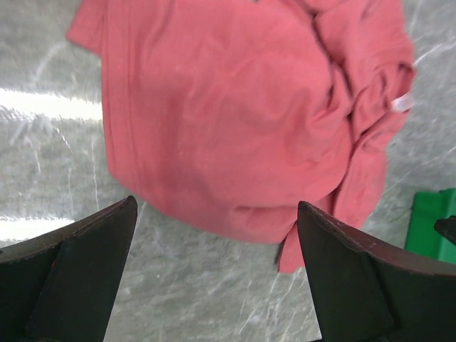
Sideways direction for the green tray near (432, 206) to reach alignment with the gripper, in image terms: left.
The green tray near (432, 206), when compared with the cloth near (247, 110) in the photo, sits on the right.
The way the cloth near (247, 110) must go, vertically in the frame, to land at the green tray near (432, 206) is down.
